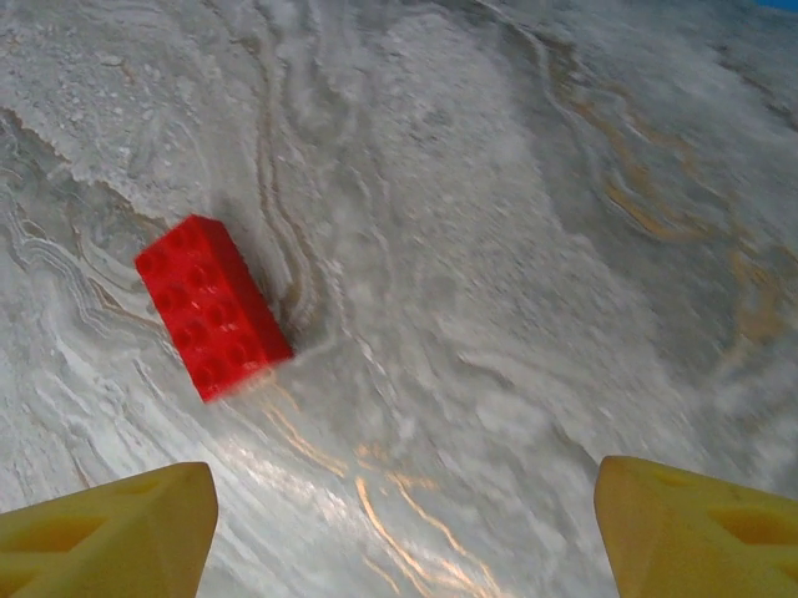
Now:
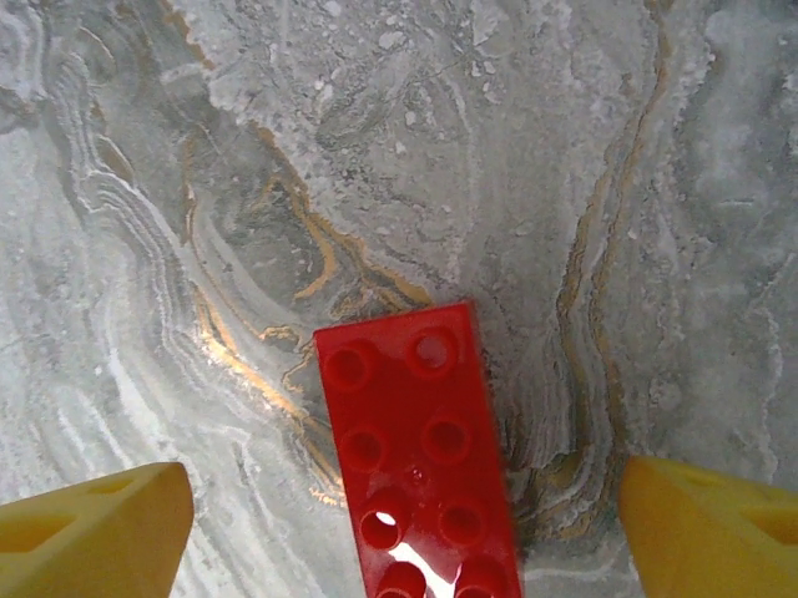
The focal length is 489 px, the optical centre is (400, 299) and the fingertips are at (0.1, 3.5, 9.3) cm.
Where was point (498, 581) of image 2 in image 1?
[251, 347]
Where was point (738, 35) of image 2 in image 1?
[292, 51]
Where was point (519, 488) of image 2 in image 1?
[277, 314]
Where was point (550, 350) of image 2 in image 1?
[266, 232]
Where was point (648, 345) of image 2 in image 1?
[307, 208]
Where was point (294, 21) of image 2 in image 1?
[102, 124]
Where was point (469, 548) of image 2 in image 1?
[223, 327]
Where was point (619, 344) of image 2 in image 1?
[294, 213]
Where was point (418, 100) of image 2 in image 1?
[168, 137]
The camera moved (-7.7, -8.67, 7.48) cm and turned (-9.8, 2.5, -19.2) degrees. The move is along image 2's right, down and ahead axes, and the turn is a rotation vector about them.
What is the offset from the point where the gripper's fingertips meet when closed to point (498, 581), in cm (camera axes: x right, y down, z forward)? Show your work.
In image 1: (251, 347)
Lens distortion: small
Corrected for the turn = (251, 347) rotated by (9.8, -2.5, 19.2) degrees = (233, 208)
Shift in y = 208 - 581 = -373 px
Pixels from centre = 208 - 299 = -91 px
Depth = (focal length * move down - pixels from centre * move ahead) / shift = (489 * (-8.67) - (-91) * 7.48) / (-373) = (-4239.63 - (-680.68)) / (-373) = -3558.95 / (-373) = 9.5 cm
Right of the camera = (x - centre x) * depth / focal length = (498 - 400) * 9.5 / 489 = 1.9 cm
Down from the camera = (y - centre y) * depth / focal length = (581 - 299) * 9.5 / 489 = 5.5 cm
Offset = (right, down, depth) - fingertips = (1.9, 5.5, 9.5) - (0.1, 3.5, 9.3) = (1.8, 2.0, 0.2) cm
Between the fingers? no
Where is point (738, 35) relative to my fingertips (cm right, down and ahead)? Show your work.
In image 1: (292, 51)
Lens distortion: small
Corrected for the turn = (292, 51) rotated by (9.8, -2.5, 19.2) degrees = (370, -96)
Shift in x = 370 - 738 = -368 px
Pixels from centre = 370 - 400 = -30 px
Depth = (focal length * move right - pixels from centre * move ahead) / shift = (489 * (-7.7) - (-30) * 7.48) / (-368) = (-3765.3 - (-224.4)) / (-368) = -3540.9 / (-368) = 9.6 cm
Right of the camera ~ 6.8 cm
Down from the camera ~ -5.3 cm
Offset = (right, down, depth) - fingertips = (6.8, -5.3, 9.6) - (0.1, 3.5, 9.3) = (6.7, -8.8, 0.3) cm
Between the fingers? no
